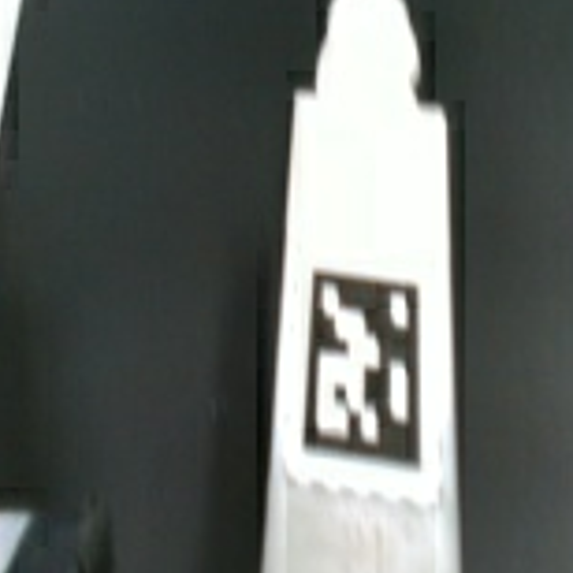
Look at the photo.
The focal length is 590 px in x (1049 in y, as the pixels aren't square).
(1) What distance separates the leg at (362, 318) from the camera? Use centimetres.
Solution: Approximately 10.1 centimetres.
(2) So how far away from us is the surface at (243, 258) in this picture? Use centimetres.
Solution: Approximately 14.2 centimetres.
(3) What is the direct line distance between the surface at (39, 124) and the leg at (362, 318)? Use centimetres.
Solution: Approximately 10.0 centimetres.
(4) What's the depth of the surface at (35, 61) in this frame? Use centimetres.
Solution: Roughly 16.4 centimetres.
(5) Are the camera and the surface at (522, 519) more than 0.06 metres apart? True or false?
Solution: True.
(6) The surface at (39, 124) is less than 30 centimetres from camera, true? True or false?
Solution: True.
